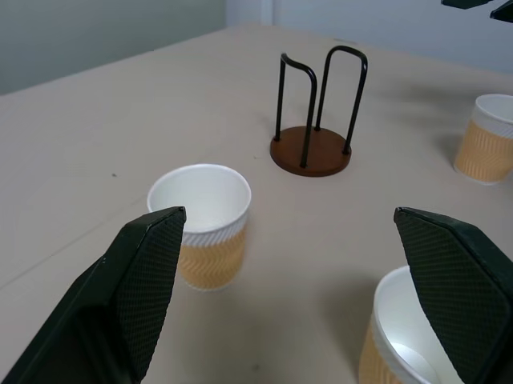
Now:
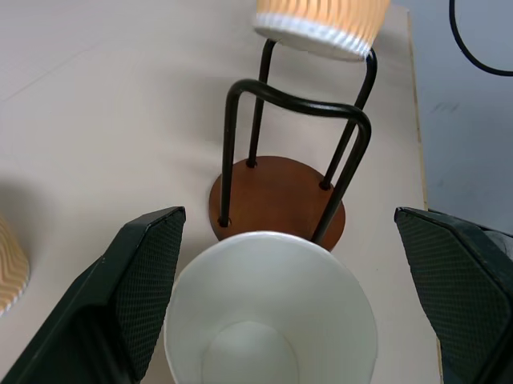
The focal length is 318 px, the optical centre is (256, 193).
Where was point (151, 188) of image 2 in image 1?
[319, 226]
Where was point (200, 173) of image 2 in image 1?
[358, 221]
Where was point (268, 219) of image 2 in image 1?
hidden
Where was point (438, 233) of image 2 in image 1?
on the gripper
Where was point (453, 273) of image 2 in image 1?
on the gripper
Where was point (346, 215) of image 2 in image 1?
hidden
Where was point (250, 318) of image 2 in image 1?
[400, 344]
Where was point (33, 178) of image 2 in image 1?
hidden
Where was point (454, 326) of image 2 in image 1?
on the gripper
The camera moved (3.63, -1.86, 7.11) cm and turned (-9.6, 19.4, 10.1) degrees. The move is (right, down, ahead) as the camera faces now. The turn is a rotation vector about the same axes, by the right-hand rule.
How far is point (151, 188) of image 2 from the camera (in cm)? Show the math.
Same point in image 1: (319, 226)
Lens distortion: small
With the camera's turn undone = (319, 226) rotated by (9.6, -19.4, -10.1) degrees = (211, 170)
Disparity in x = 211 - 151 = 60 px
Pixels from centre = 211 - 256 = -45 px
Depth = (focal length × move right - pixels from centre × move ahead) / disparity = (318 × 3.63 - (-45) × 7.11) / 60 = (1154.34 - (-319.95)) / 60 = 1474.29 / 60 = 24.6 cm
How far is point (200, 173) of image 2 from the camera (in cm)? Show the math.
Same point in image 1: (358, 221)
Lens distortion: small
With the camera's turn undone = (358, 221) rotated by (9.6, -19.4, -10.1) degrees = (246, 159)
Disparity in x = 246 - 200 = 46 px
Pixels from centre = 246 - 256 = -10 px
Depth = (focal length × move right - pixels from centre × move ahead) / disparity = (318 × 3.63 - (-10) × 7.11) / 46 = (1154.34 - (-71.1)) / 46 = 1225.44 / 46 = 26.6 cm
